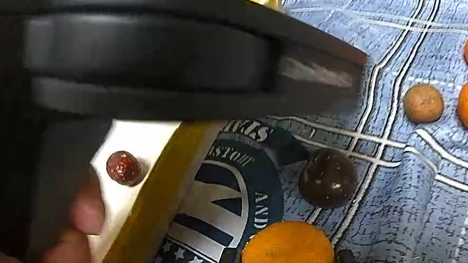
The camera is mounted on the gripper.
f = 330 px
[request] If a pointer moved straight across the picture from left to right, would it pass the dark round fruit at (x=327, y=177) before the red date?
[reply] No
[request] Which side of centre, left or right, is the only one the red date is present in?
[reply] Left
